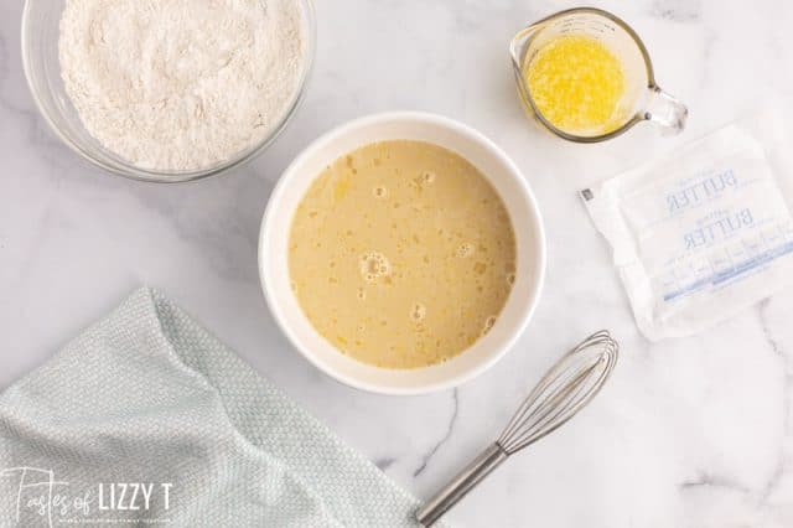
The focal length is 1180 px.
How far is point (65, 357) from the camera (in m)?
0.859
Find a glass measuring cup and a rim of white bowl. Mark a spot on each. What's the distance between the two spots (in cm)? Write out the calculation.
Glass measuring cup: at (628, 57), depth: about 85.7 cm
Rim of white bowl: at (538, 262), depth: about 80.7 cm
Offset across the image: about 16.5 cm
Depth offset = 85.7 - 80.7 = 5.0 cm
Distance = sqrt(offset across the image^2 + depth offset^2) = sqrt(16.5^2 + 5.0^2) = 17.2 cm
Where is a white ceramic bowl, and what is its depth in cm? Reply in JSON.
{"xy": [470, 153], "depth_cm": 82.4}
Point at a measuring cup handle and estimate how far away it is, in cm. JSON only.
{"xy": [665, 110], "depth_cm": 84.7}
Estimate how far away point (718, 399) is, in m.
0.885
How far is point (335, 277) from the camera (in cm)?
82.8
